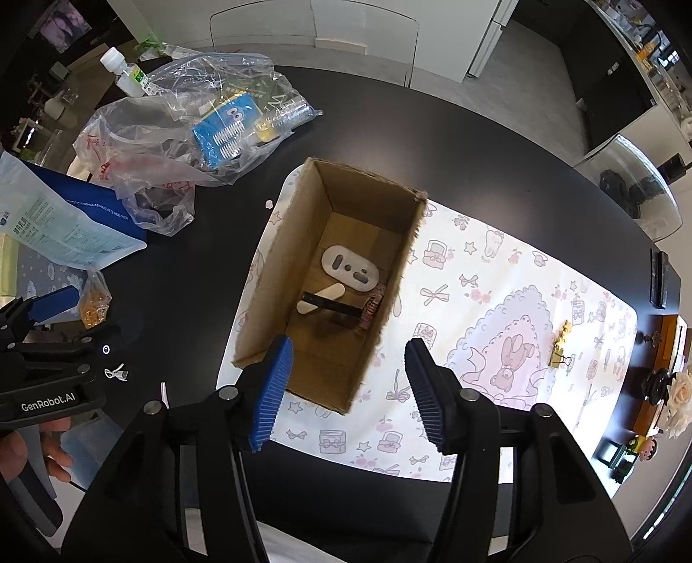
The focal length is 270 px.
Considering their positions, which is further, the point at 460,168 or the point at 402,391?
the point at 460,168

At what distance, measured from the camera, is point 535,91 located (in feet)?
3.799

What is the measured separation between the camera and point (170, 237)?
0.358 m

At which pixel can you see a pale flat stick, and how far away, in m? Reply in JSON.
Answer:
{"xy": [333, 290], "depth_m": 0.332}

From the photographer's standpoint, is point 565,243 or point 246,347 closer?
point 246,347

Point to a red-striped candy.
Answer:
(371, 309)

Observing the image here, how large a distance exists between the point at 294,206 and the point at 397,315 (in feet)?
0.644

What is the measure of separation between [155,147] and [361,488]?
0.619 meters

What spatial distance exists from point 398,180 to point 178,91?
1.297 feet

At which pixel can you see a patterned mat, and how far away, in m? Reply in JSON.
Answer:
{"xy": [497, 303], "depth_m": 0.335}

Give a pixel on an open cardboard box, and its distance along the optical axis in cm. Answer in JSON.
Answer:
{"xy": [277, 264], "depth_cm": 23.0}

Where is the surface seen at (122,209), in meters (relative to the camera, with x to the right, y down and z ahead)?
(-0.358, -0.104, 0.304)

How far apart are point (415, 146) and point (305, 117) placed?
17.1 centimetres

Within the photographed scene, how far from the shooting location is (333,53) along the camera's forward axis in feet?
3.969

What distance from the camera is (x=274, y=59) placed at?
1226 mm

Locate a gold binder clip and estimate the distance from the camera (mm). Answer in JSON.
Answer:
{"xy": [556, 358], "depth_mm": 315}

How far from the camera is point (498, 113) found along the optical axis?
45.08 inches

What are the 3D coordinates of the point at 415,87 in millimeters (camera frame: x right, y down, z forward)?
(377, -1029, 1168)

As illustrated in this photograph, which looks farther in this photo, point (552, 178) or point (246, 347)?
point (552, 178)

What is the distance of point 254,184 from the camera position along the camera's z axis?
1.184ft

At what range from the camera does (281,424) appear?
0.327 meters

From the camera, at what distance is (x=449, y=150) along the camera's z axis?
0.358m
